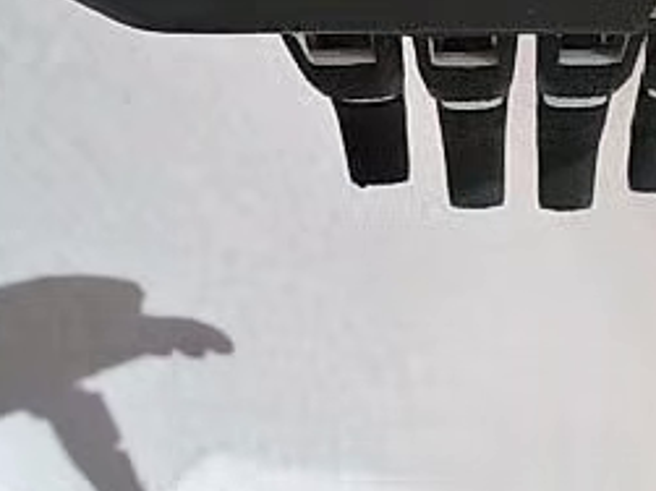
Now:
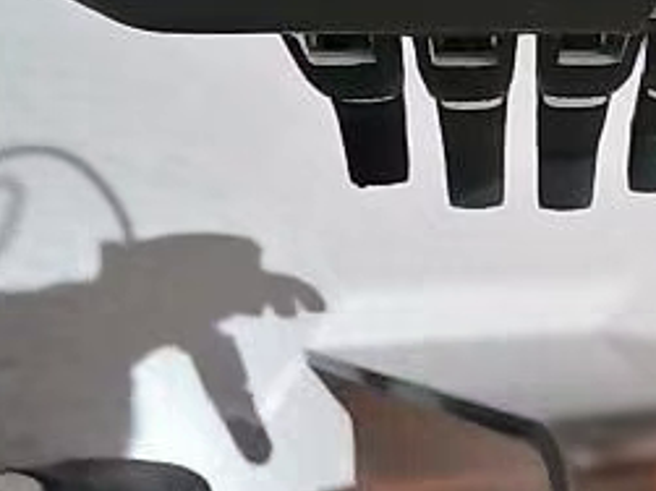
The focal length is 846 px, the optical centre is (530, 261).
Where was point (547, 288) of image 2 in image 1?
out of view
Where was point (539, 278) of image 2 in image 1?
out of view
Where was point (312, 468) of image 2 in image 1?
out of view
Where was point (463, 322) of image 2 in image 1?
out of view
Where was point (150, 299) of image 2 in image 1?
out of view
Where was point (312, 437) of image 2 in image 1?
out of view
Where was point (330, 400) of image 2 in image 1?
out of view
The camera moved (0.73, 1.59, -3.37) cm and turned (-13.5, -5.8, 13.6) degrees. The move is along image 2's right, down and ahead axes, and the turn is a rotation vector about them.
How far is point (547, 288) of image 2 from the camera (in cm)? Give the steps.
Same point in image 1: out of view, so can't triangulate
Depth: about 73.8 cm
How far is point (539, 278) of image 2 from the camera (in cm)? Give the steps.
Same point in image 1: out of view, so can't triangulate
Depth: about 73.7 cm
